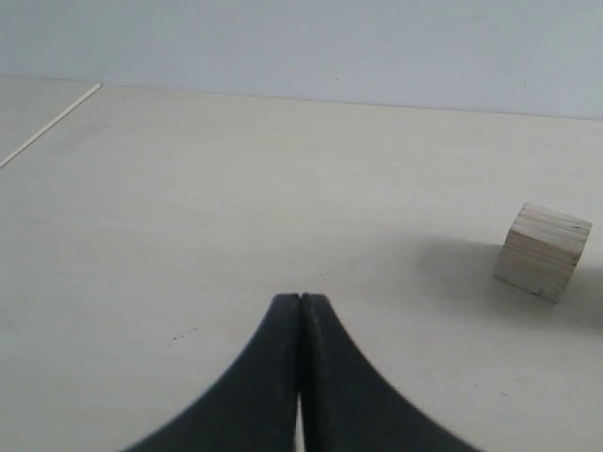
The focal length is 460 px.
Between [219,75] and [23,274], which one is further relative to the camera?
[219,75]

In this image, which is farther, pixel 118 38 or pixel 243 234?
pixel 118 38

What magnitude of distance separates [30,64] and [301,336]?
0.742 meters

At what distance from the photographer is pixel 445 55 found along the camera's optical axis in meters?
0.616

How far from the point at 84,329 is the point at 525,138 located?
534 mm

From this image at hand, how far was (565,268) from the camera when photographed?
34.2cm

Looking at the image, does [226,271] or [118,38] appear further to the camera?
[118,38]

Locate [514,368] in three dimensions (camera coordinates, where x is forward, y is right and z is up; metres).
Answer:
(0.312, 0.143, -0.109)

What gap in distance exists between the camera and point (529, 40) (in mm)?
596

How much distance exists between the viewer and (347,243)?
413 millimetres

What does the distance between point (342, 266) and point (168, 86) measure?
0.435 m

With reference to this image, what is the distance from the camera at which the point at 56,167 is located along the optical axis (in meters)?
0.502

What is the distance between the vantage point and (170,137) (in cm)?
56.6

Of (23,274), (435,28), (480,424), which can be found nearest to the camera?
(480,424)

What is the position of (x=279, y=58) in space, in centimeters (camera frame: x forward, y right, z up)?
(64.0, -2.8, 20.2)

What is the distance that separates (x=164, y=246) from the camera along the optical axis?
0.402 meters

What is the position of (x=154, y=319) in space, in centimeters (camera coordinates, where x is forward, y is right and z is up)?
(33.7, -10.5, -8.3)

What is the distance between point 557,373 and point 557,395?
1.8cm

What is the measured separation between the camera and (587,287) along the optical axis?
0.375 m

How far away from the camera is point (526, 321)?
34.5 cm

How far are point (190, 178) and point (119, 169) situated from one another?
0.265ft

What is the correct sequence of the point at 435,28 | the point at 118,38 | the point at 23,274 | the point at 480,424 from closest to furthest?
the point at 480,424
the point at 23,274
the point at 435,28
the point at 118,38
